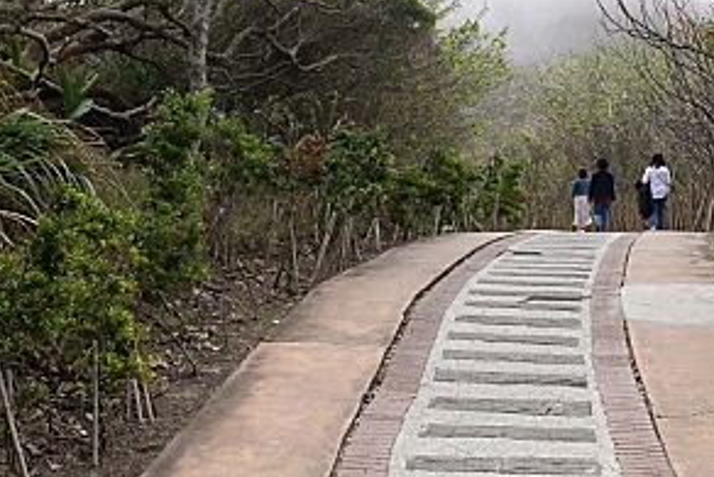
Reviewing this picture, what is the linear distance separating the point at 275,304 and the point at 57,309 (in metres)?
3.75

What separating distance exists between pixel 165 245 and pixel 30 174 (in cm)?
75

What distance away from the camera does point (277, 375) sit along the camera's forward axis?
6188 mm

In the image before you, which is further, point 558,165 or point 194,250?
point 558,165

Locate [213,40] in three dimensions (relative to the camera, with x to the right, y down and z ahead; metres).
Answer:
(-1.48, -2.04, 12.37)

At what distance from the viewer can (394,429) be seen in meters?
5.46

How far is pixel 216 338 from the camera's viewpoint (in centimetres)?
693

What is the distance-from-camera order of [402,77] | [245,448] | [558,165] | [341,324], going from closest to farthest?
1. [245,448]
2. [341,324]
3. [402,77]
4. [558,165]

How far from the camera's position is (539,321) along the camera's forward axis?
25.4ft

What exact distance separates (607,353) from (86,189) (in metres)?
3.06

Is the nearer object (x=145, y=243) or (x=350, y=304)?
(x=145, y=243)

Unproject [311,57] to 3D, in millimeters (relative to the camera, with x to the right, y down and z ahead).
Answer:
(-505, -1974, 13225)

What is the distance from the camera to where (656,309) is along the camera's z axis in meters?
8.05

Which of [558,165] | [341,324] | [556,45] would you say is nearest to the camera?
[341,324]

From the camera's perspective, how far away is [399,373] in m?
6.39

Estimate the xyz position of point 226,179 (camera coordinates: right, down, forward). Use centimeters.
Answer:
(-90, -40, 820)

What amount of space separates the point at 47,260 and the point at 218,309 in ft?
10.3

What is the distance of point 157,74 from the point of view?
38.9 feet

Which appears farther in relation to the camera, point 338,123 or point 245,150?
point 338,123

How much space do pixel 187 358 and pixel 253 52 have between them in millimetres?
6430

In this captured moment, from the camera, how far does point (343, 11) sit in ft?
41.7

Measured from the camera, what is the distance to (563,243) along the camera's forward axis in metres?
12.1

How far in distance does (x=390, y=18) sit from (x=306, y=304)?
6.72 meters
